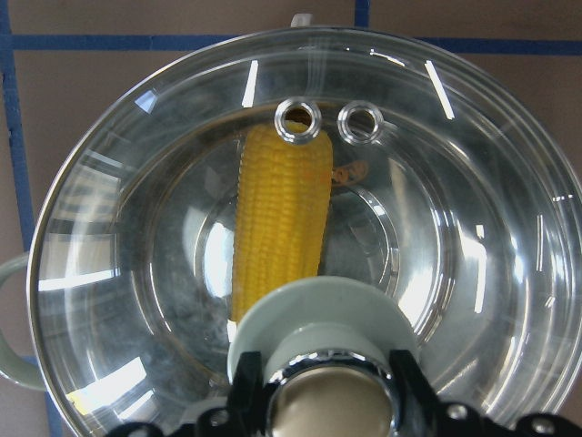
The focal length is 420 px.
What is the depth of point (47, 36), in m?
0.28
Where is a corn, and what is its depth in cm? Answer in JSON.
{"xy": [284, 177], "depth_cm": 21.2}
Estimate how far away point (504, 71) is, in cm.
29.6
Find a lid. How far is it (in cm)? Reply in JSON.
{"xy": [453, 211], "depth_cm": 24.4}
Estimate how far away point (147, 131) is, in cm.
16.8
